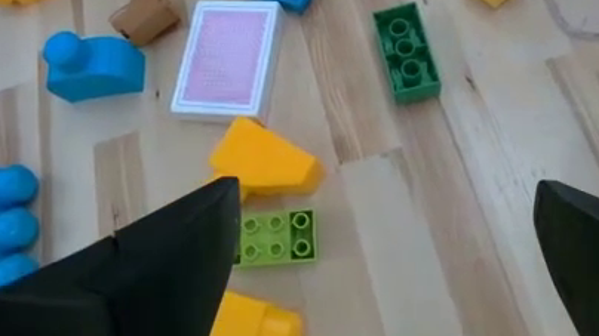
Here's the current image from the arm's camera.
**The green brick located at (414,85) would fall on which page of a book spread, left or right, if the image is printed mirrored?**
Left.

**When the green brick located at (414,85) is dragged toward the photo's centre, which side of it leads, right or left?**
Left.

